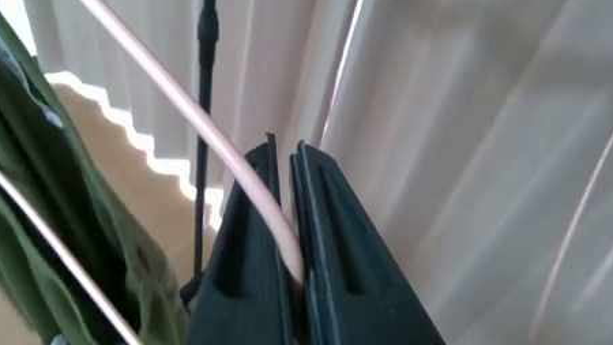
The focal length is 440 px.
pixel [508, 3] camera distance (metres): 0.62
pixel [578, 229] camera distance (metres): 0.77
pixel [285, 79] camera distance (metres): 0.92
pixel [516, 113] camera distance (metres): 0.71
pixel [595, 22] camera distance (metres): 0.58
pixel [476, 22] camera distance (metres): 0.66
